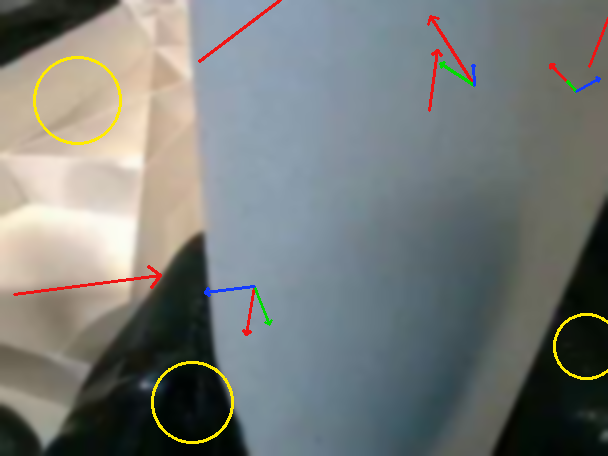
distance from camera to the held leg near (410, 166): 5 cm.
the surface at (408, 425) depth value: 6 cm.
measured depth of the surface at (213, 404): 7 cm.
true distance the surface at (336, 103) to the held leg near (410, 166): 1 cm.
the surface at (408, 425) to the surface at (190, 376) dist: 3 cm.
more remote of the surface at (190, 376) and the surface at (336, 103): The surface at (190, 376).
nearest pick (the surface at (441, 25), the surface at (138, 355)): The surface at (441, 25).
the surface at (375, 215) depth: 5 cm.
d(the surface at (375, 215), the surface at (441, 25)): 2 cm.
